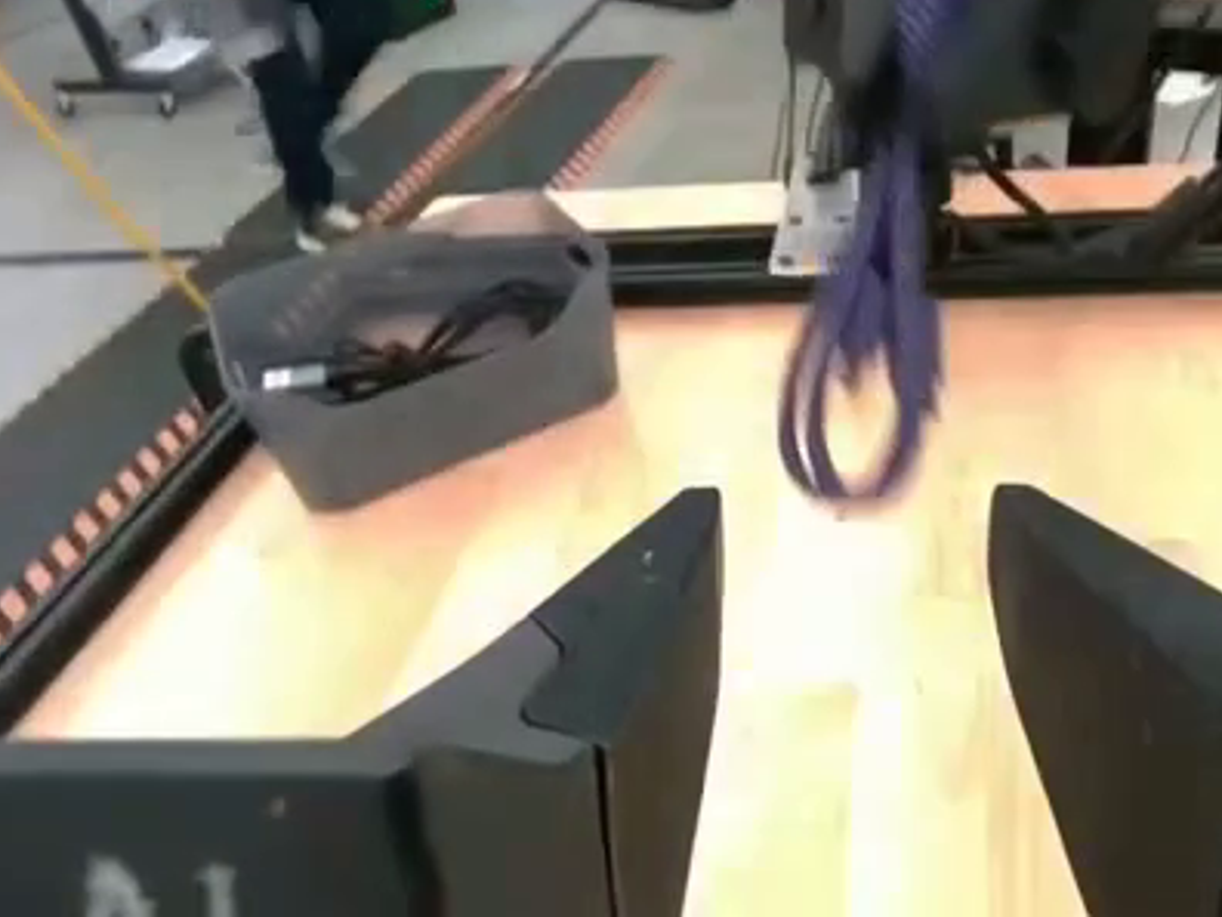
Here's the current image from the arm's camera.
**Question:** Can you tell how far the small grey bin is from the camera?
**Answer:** About 57.4 centimeters.

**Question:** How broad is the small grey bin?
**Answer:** About 18.6 centimeters.

